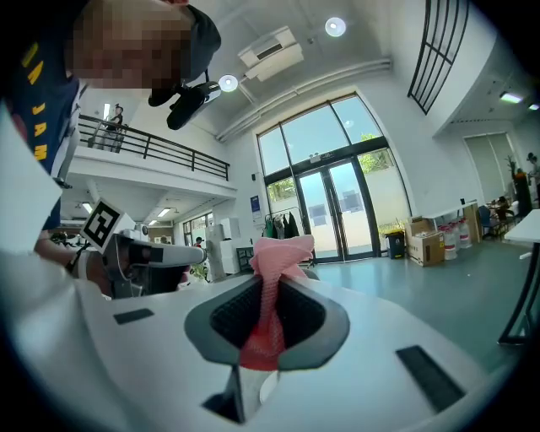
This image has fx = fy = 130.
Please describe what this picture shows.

A gripper holds a piece of pink fabric above a white surface in a bright, high-ceilinged room with large glass doors, while a person in a dark cap leans in from the upper left.

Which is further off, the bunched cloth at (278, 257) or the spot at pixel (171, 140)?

Between the spot at pixel (171, 140) and the bunched cloth at (278, 257), the one that lies farther from the camera is the spot at pixel (171, 140).

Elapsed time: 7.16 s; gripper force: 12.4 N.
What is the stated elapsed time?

7.16 s.

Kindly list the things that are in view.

In view are a gripper, pink fabric, a person in a cap, a black-and-white square marker, glass doors, cardboard boxes, railings and ceiling lights.

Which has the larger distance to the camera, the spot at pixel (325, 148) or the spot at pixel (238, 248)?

Comparing the spot at pixel (238, 248) and the spot at pixel (325, 148), the more distant object is the spot at pixel (238, 248).

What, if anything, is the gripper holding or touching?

A piece of pink fabric.

